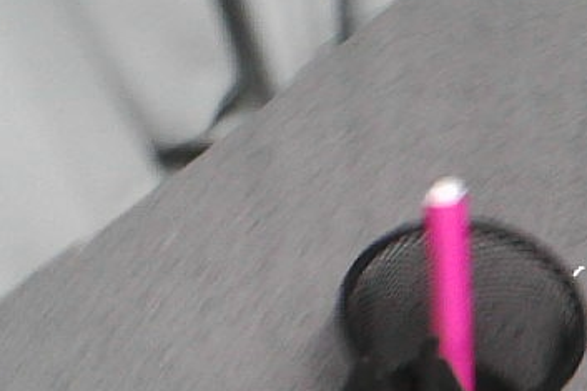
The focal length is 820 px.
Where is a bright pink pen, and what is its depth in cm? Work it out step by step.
Location: (444, 200)
Edge pixels: (429, 288), (471, 286)
Apparent size = √((471 − 429)² + (288 − 286)²) = 42 px
Real size ≈ 1.6 cm
Depth = focal length × real size ÷ apparent size = 820 × 1.6 ÷ 42 = 31.2 cm
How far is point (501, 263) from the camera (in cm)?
31.4
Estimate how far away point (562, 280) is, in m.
0.299
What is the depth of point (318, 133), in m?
0.495
